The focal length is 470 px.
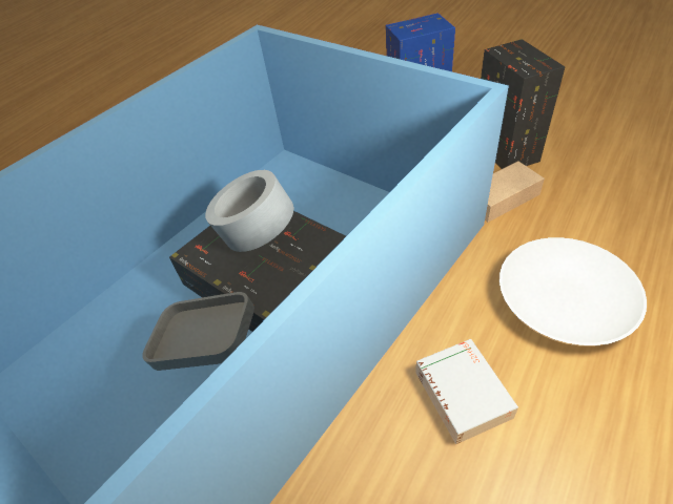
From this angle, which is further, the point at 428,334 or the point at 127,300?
the point at 127,300

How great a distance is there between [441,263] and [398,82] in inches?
9.38

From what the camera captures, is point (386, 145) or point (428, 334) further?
point (386, 145)

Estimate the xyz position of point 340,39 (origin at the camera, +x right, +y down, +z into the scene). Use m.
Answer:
(0.009, -0.523, 1.159)

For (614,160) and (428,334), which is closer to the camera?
(428,334)

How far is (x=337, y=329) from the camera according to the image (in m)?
0.427

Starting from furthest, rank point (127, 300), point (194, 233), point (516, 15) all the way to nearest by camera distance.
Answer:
point (516, 15) → point (194, 233) → point (127, 300)

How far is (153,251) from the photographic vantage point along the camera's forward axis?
720 millimetres

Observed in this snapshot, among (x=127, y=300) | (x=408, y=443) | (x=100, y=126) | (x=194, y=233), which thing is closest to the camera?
(x=408, y=443)

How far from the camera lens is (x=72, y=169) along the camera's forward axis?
1.872ft

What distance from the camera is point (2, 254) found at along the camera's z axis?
54.6 cm

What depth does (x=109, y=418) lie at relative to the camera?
1.788 ft

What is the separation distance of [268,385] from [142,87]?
0.963 meters

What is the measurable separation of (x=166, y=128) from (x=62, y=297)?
0.876 ft

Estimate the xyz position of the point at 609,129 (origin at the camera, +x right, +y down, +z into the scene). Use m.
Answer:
(0.469, -0.210, 0.811)

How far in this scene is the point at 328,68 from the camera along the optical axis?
66.7 centimetres

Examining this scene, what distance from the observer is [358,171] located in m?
0.774

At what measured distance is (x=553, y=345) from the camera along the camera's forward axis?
1.808 ft

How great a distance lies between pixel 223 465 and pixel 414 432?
221 mm

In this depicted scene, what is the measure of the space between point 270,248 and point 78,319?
287mm

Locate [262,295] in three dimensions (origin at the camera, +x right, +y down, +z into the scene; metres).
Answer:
(-0.089, 0.052, 0.565)

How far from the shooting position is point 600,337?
1.751ft

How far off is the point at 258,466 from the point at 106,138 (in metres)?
0.433
